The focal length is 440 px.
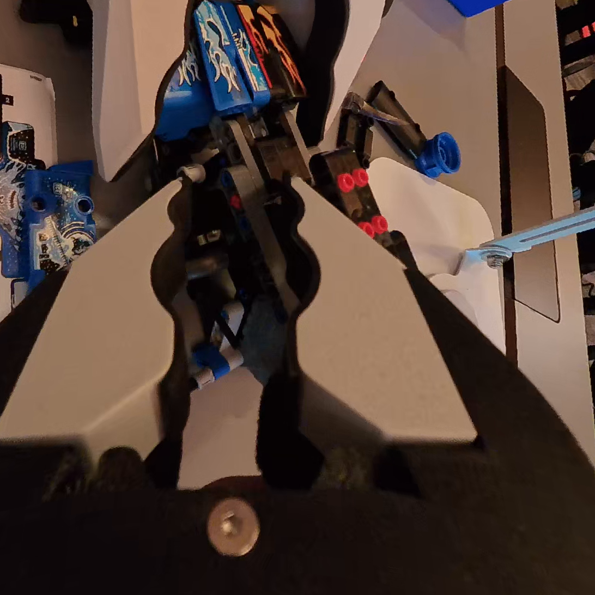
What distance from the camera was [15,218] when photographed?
0.461ft

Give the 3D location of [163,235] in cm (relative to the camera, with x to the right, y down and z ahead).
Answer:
(-3.2, -1.6, 9.9)

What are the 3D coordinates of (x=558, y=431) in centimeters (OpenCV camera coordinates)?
(3.6, 1.8, 7.4)

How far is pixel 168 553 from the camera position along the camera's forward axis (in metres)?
0.051

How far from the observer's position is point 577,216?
0.276m

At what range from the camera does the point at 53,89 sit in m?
0.148

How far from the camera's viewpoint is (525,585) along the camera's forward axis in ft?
0.180

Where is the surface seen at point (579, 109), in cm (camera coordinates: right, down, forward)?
(125.4, -88.5, 205.8)

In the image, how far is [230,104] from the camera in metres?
0.130

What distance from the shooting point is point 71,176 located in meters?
0.147

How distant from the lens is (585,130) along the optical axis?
6.750 feet

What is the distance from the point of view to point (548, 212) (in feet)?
1.621
